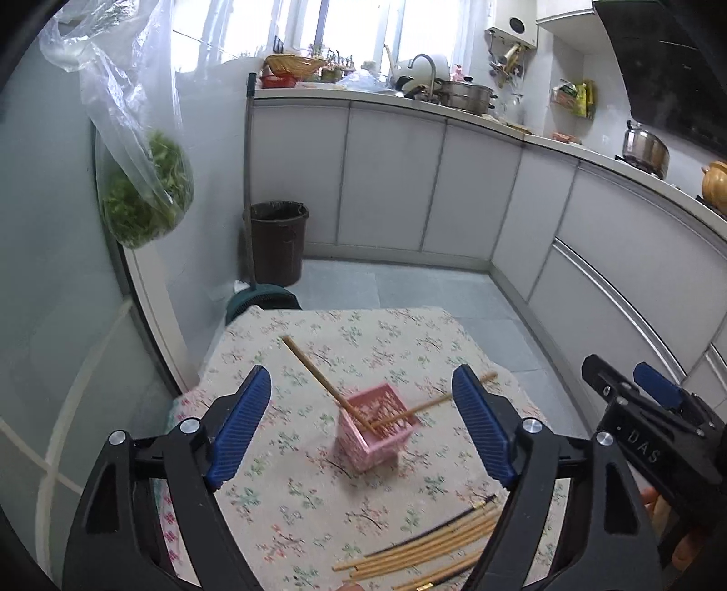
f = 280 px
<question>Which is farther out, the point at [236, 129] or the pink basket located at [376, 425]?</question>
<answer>point at [236, 129]</answer>
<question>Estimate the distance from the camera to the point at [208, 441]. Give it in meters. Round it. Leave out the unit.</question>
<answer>0.07</answer>
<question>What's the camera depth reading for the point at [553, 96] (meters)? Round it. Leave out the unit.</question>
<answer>0.98</answer>
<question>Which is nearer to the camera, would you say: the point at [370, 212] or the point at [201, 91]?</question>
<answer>point at [201, 91]</answer>
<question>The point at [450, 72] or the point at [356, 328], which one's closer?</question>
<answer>point at [356, 328]</answer>
